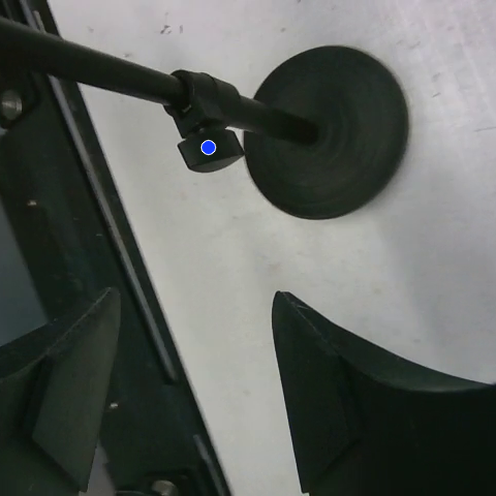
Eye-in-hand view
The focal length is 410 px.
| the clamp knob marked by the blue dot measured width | 0.025m |
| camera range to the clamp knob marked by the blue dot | 0.167m |
